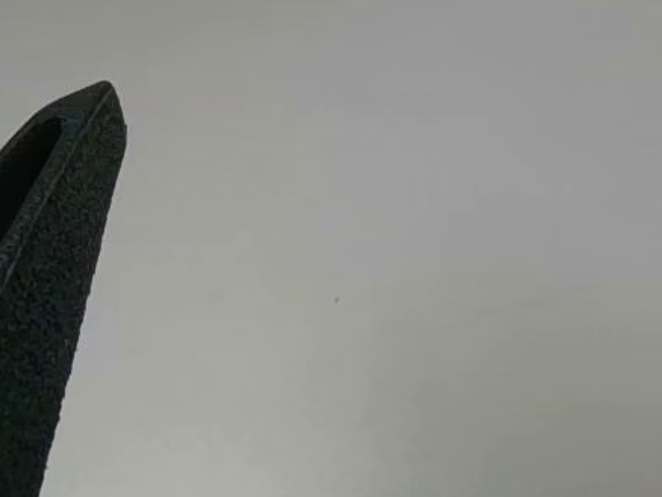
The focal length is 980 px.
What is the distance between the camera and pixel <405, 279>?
Roughly 0.280 m from the viewpoint.
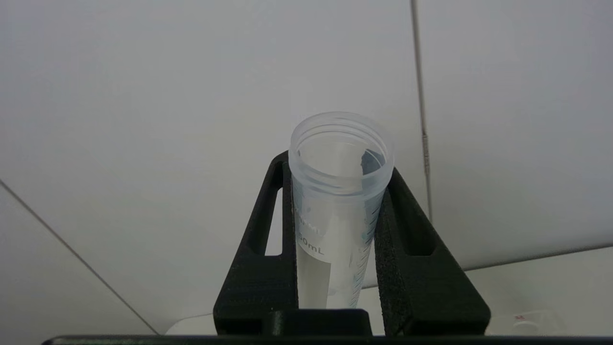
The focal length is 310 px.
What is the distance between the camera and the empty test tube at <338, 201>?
Roughly 0.096 m from the viewpoint.
